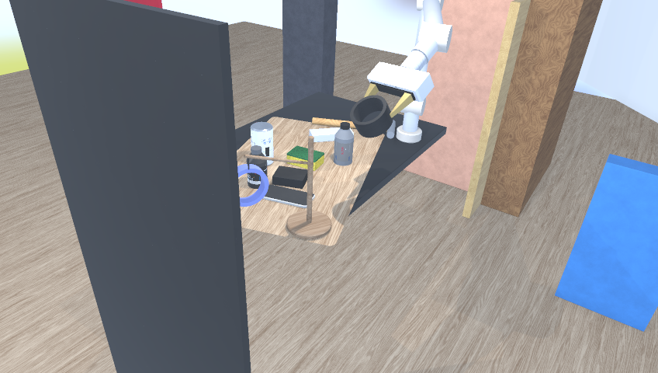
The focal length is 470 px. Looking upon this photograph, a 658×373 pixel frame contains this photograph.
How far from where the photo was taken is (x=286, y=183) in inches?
52.61

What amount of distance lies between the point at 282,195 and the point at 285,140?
0.365 m

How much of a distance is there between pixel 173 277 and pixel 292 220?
0.307 meters

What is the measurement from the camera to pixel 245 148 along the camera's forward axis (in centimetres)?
153.4

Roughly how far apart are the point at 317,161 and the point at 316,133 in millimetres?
202

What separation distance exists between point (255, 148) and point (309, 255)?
1.312 m

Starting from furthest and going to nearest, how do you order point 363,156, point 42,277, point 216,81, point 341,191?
point 42,277 → point 363,156 → point 341,191 → point 216,81

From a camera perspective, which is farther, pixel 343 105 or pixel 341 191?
pixel 343 105

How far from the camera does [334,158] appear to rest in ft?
4.836

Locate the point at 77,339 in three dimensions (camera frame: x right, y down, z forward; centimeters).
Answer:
(-105.3, 64.1, 197.3)

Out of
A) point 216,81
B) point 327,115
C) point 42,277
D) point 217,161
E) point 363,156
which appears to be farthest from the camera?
point 42,277

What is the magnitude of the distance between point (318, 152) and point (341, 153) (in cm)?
7.3

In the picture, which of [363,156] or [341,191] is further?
[363,156]

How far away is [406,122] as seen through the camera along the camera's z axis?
1.607 m

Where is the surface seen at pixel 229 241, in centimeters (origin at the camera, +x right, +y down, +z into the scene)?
(-18.5, 10.2, 87.6)

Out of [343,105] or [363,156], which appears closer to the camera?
[363,156]

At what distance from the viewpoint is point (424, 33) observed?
3.851 ft

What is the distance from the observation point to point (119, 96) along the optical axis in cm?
88.8

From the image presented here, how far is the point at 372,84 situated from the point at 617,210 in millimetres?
1417

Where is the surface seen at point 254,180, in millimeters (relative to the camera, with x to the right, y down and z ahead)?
(-208, -16, 1311)

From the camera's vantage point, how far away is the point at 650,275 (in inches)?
79.64

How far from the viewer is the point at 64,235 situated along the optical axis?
8.429 ft

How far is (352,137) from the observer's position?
4.688 ft
